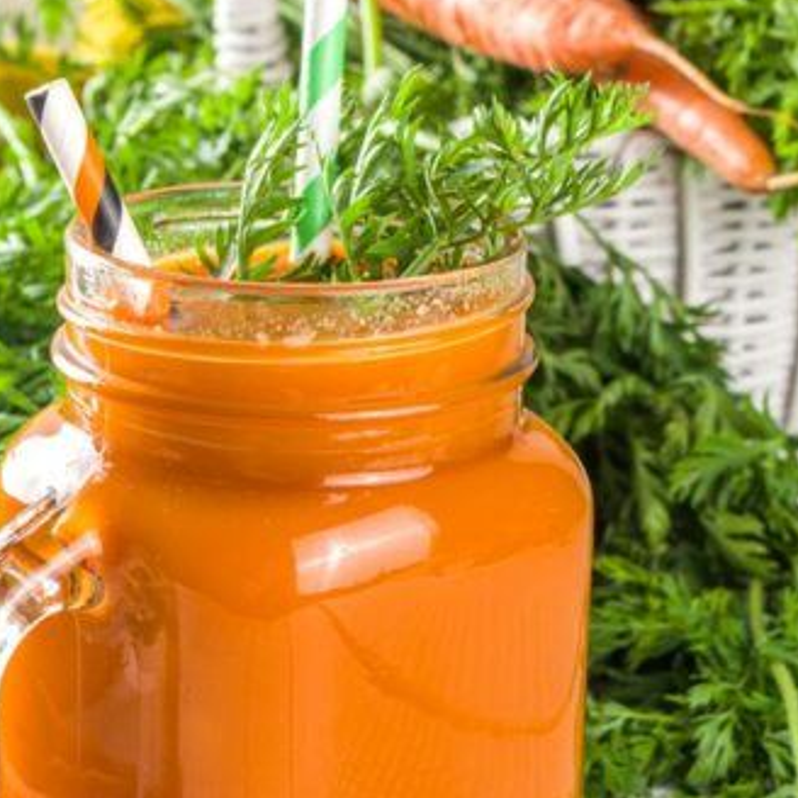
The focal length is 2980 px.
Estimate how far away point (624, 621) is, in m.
0.543
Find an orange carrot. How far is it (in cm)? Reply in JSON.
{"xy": [655, 76], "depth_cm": 62.5}
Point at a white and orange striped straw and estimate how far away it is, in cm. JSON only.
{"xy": [88, 176], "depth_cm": 41.1}
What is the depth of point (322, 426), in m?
0.403
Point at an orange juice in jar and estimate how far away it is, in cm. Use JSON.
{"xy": [256, 692], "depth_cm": 40.5}
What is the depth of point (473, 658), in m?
0.418
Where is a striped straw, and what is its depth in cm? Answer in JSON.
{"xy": [322, 93], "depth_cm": 41.5}
